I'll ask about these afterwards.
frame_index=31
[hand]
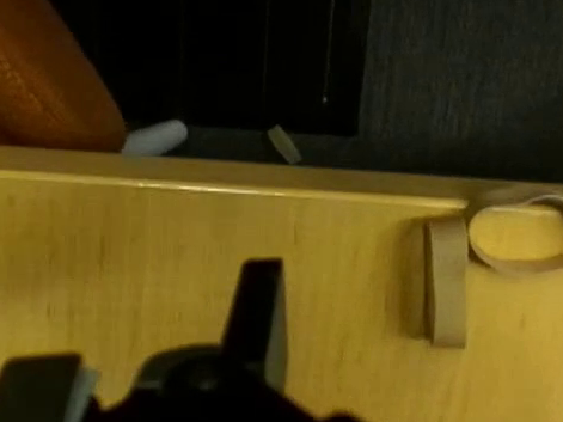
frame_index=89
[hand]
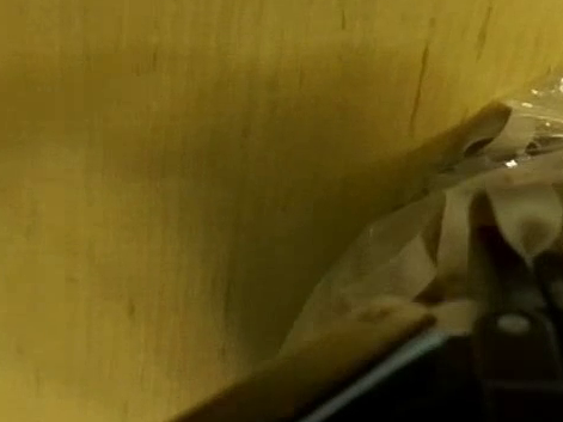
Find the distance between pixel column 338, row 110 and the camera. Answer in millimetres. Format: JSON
{"estimate_mm": 341}

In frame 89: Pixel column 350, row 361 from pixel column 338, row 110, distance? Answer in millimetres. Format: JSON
{"estimate_mm": 232}

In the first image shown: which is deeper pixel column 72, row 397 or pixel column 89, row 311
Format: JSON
{"estimate": "pixel column 89, row 311"}

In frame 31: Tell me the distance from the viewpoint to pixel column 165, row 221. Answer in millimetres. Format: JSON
{"estimate_mm": 336}

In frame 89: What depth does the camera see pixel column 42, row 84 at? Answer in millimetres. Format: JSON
{"estimate_mm": 348}

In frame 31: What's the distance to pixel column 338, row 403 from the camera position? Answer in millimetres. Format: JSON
{"estimate_mm": 361}

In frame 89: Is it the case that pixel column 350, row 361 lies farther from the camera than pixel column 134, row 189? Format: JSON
{"estimate": false}

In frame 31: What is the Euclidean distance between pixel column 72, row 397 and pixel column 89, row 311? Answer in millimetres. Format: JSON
{"estimate_mm": 242}

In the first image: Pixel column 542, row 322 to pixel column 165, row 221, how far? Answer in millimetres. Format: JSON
{"estimate_mm": 154}

